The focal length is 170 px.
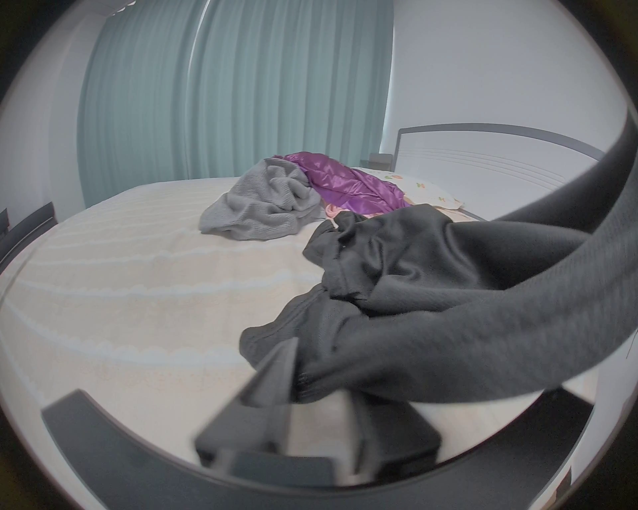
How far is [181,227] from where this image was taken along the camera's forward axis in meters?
0.270

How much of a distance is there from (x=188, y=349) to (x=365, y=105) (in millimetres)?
1820

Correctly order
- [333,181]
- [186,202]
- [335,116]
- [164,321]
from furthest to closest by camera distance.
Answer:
[335,116] → [186,202] → [333,181] → [164,321]

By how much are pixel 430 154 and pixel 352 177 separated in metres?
0.825

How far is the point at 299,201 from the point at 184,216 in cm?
26.9

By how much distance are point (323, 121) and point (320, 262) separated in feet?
4.873

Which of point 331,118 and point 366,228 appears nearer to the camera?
point 366,228

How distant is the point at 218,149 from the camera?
114.5 cm

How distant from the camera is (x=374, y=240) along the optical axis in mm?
181

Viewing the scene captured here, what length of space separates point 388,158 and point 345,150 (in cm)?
40.4

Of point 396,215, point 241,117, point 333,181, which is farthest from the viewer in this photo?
point 241,117

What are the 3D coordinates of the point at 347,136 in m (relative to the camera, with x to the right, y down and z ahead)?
(0.253, -1.045, 1.322)

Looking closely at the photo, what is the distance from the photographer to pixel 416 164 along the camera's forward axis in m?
0.928

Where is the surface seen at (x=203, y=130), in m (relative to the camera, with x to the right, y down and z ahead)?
(-0.920, -0.999, 1.033)

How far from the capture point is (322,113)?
1156mm

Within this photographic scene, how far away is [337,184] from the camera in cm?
36.0

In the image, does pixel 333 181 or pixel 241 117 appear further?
pixel 241 117

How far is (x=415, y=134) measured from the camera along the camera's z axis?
0.892 meters

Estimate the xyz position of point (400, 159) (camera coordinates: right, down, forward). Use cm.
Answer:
(58.9, -68.8, 107.2)

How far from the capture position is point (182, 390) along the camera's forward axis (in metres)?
0.073

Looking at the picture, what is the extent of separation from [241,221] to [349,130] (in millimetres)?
1542

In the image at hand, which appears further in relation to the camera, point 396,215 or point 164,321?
point 396,215

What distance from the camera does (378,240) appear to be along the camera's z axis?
18.0cm
